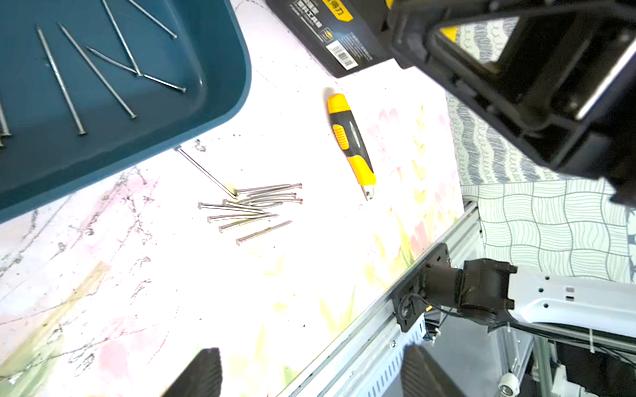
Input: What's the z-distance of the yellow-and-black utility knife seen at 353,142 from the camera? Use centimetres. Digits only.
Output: 40.7
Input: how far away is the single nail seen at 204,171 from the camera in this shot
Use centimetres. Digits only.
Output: 28.1
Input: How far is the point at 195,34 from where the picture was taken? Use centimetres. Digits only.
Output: 26.5
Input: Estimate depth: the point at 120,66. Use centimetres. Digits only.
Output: 23.5
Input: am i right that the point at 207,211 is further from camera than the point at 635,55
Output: yes
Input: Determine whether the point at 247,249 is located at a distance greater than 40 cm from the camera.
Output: no
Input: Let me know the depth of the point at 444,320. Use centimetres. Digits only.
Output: 60.3
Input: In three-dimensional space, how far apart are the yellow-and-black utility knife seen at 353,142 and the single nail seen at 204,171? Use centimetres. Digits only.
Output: 20.5
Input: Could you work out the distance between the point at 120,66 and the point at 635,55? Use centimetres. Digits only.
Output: 29.8
